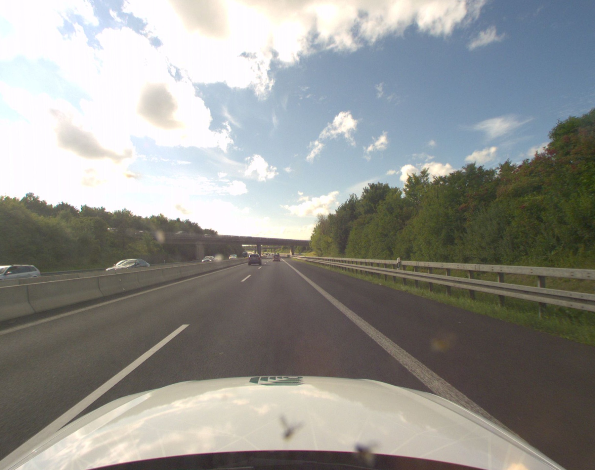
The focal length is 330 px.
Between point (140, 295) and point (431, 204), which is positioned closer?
point (140, 295)

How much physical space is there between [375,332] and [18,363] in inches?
232

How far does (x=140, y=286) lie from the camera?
49.5 ft

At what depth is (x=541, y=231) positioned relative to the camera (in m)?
12.4

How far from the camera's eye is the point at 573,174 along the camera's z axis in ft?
37.3

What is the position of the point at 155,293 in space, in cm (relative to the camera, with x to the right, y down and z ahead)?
(-601, 243, 1310)

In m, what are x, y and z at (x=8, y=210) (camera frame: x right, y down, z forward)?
(-34.23, -2.91, 36.02)

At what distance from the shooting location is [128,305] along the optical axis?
980 cm

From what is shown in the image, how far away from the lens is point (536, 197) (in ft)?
41.2

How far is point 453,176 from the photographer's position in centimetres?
1915

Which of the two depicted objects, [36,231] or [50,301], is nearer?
[50,301]

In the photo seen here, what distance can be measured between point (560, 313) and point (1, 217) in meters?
46.9

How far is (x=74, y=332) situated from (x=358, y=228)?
115 ft

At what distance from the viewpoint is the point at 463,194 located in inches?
716

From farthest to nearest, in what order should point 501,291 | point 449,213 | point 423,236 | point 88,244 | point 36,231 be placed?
point 88,244 > point 36,231 > point 423,236 > point 449,213 > point 501,291

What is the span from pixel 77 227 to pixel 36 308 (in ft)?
152

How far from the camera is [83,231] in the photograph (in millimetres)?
49057

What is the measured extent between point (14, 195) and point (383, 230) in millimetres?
46848

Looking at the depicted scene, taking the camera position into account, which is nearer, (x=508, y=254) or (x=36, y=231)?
(x=508, y=254)

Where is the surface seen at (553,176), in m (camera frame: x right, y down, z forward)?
(8.52, -1.89, 11.85)

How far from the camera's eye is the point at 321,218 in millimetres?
73859

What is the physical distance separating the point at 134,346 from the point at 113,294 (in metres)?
8.43

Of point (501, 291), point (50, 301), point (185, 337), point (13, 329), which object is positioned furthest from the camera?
point (50, 301)
